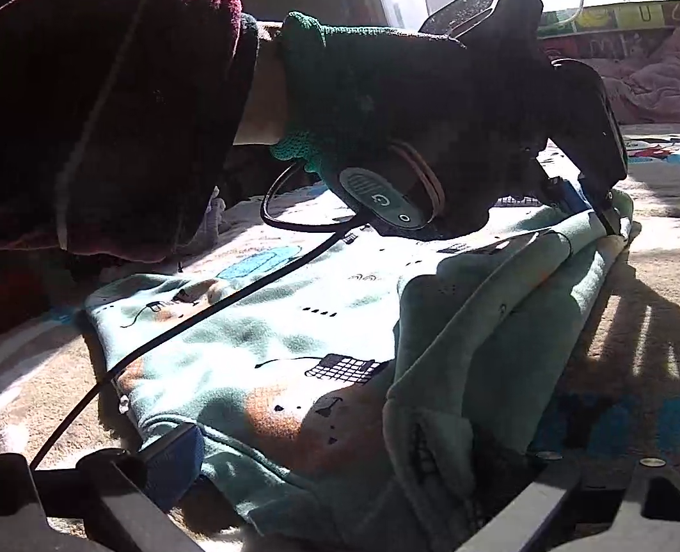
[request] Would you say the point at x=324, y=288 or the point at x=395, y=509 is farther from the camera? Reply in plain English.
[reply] Given the point at x=324, y=288 and the point at x=395, y=509, the farther one from the lens is the point at x=324, y=288.
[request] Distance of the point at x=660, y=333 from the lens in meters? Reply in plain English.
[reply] The point at x=660, y=333 is at a depth of 0.182 m.
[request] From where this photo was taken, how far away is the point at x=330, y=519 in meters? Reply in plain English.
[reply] Relative to the camera, the point at x=330, y=519 sits at a depth of 0.134 m.
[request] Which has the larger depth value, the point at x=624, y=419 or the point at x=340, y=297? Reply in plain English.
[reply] Of the point at x=624, y=419 and the point at x=340, y=297, the one sitting further away is the point at x=340, y=297.
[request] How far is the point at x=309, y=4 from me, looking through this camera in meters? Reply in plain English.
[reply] The point at x=309, y=4 lies at roughly 2.009 m from the camera.
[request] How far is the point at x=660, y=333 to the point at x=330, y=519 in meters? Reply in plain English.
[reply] The point at x=660, y=333 and the point at x=330, y=519 are 0.166 m apart.
